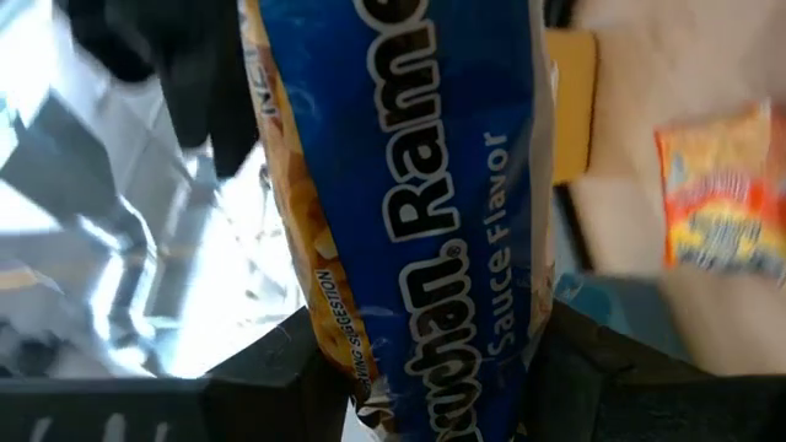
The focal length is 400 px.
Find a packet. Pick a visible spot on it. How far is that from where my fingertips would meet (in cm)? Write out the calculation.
Where the fingertips would meet: at (433, 294), depth ≈ 11.0 cm
Packet: at (399, 84), depth ≈ 5.1 cm
Forward = object depth - fingertip depth = 5.1 - 11.0 = -5.9 cm
Right of the fingertips ≈ -1.0 cm
Down from the fingertips ≈ -3.7 cm
Straight-line distance = √(forward² + right² + down²) = √((-5.9)² + (-1.0)² + (-3.7)²) = 7.0 cm
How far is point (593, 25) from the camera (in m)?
0.47
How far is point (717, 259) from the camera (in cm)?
25.3
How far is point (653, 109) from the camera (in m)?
0.36
